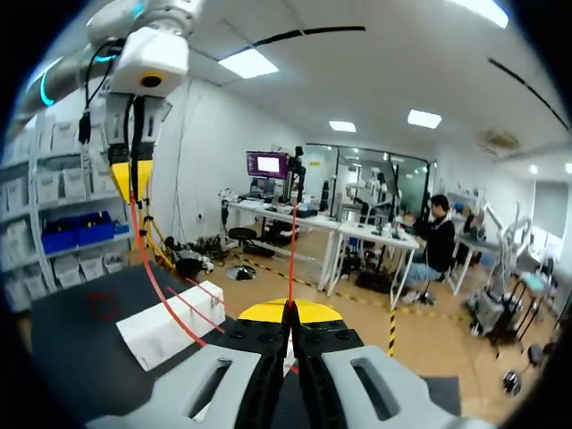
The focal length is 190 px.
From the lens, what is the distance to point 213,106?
249.1 cm

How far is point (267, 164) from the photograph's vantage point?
2.44m

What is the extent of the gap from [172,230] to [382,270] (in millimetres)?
3149

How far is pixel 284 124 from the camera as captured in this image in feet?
15.23

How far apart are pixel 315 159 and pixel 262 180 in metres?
3.74

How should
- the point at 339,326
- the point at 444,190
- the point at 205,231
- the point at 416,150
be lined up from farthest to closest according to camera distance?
the point at 416,150, the point at 444,190, the point at 205,231, the point at 339,326

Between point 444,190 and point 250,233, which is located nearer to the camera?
point 250,233

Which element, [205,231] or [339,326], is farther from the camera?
[205,231]

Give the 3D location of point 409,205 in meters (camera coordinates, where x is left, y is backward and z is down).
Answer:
(-3.734, -5.069, -0.426)

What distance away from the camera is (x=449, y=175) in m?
3.08

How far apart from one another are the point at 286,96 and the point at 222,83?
1.21m

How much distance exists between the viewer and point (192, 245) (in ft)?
8.22

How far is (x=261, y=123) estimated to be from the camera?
376.0 cm

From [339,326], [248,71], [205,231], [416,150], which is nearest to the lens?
[339,326]

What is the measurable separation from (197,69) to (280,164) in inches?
75.10

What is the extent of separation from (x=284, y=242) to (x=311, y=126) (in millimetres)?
3319

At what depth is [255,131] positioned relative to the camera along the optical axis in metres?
3.63

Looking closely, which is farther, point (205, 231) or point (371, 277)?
point (205, 231)

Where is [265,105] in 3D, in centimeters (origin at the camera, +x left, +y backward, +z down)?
(52.9, -346.4, -241.4)

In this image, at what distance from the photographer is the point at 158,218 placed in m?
2.08

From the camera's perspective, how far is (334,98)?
9.043 ft

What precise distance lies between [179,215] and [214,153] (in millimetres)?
1162

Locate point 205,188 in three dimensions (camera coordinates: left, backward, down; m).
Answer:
(1.371, -2.774, -0.489)
